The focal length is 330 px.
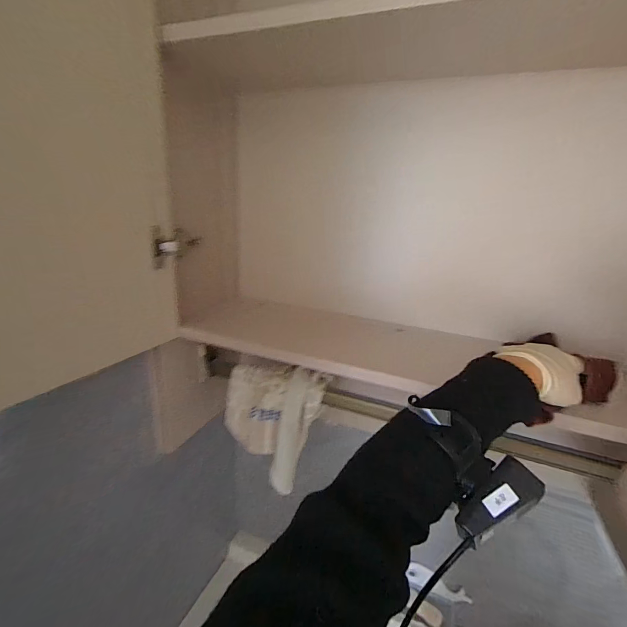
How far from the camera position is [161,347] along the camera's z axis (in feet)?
1.782

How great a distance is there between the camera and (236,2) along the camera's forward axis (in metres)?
0.478

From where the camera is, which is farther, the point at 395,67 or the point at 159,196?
the point at 395,67

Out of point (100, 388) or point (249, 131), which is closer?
point (100, 388)

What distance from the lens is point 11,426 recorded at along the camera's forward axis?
341mm

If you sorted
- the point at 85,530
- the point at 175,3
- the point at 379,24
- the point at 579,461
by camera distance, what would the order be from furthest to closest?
1. the point at 85,530
2. the point at 379,24
3. the point at 175,3
4. the point at 579,461

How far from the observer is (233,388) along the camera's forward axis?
0.638 m

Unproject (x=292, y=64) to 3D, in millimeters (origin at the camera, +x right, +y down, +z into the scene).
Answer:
(-34, -400, 532)

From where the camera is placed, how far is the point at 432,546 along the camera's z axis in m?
0.788

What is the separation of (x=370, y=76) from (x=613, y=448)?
61.9 centimetres

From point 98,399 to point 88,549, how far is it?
317 mm

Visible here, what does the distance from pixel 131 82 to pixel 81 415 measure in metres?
0.439

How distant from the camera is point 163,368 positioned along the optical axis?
569 millimetres

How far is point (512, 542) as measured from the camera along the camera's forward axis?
787 mm

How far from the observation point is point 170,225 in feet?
1.652

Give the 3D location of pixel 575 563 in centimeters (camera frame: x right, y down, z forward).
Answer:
(57.7, 55.1, 72.8)

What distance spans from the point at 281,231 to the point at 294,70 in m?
0.270

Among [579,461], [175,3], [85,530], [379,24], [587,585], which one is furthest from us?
[587,585]

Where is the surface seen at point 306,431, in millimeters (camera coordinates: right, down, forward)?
(-13, 212, 595)

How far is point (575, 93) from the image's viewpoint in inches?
19.38

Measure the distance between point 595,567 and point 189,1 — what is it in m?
1.265

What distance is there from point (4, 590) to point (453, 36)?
1025mm

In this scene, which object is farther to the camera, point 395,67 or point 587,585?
point 587,585
